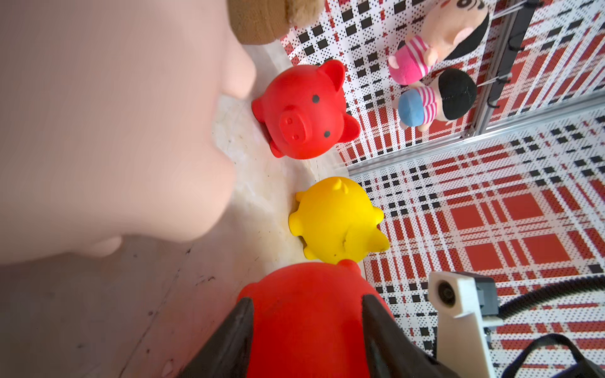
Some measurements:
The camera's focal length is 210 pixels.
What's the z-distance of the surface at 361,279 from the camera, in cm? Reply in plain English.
The range from the camera to the surface at 361,279 is 12.2 cm.
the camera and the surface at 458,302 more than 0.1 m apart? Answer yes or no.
yes
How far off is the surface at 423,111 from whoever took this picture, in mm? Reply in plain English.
In camera coordinates, the surface at 423,111 has a depth of 536 mm.
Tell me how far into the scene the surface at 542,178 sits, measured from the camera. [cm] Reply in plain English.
Looking through the camera, the surface at 542,178 is about 63.1 cm away.
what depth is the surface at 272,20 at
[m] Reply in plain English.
In this image, the depth of the surface at 272,20 is roughly 0.198 m.
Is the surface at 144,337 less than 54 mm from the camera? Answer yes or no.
no
